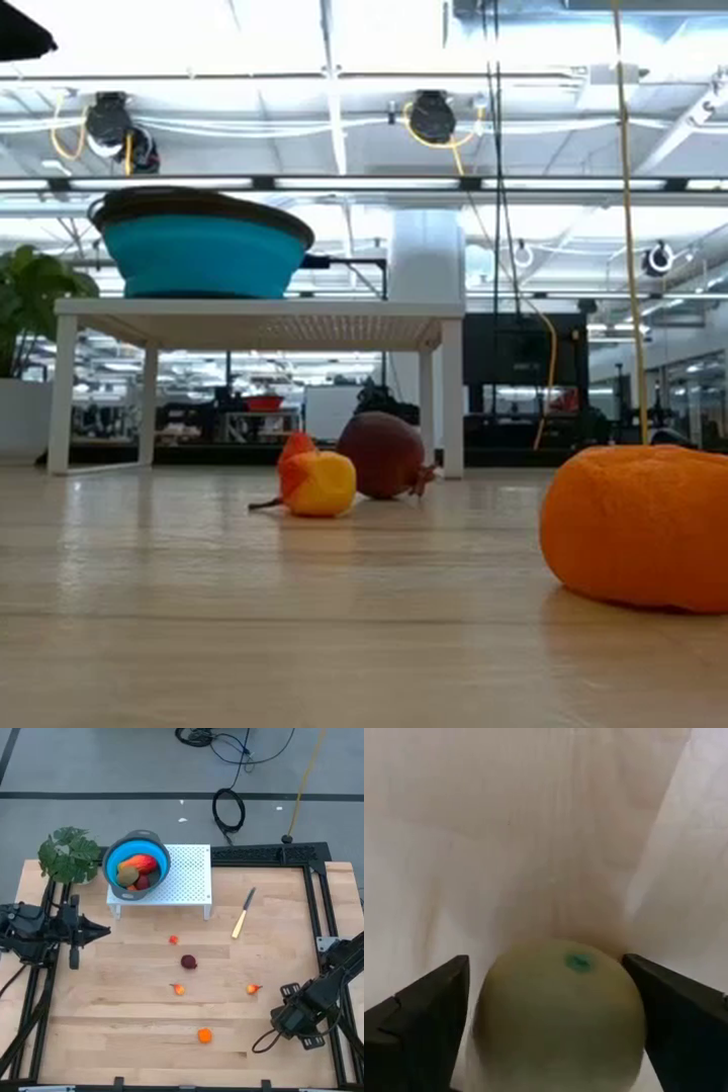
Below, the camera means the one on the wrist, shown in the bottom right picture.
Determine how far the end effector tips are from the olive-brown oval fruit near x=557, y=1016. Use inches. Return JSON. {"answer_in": 1.2}
